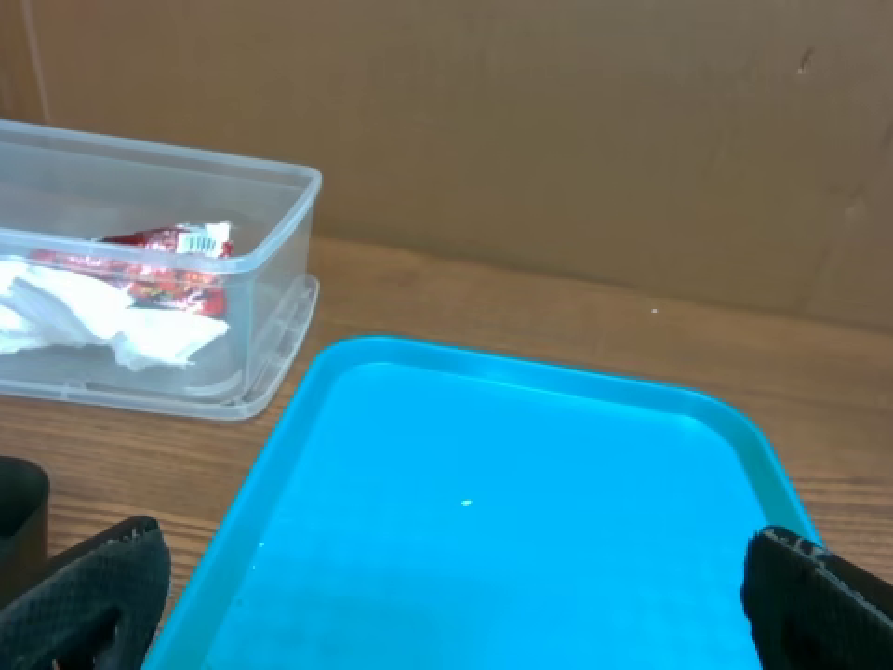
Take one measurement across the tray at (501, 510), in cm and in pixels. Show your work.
True size: about 30.9 cm
Edge pixels: (235, 503), (799, 503)
Apparent size = 799 - 235 = 564 px
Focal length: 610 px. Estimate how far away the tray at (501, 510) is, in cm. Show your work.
Depth = focal length * true size / apparent size = 610 * 30.9 / 564 = 33.4 cm
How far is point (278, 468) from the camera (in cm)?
32.0
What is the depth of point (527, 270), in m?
0.612
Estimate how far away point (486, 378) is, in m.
0.428
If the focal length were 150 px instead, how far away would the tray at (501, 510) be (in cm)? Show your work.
Depth = focal length * true size / apparent size = 150 * 30.9 / 564 = 8.2 cm
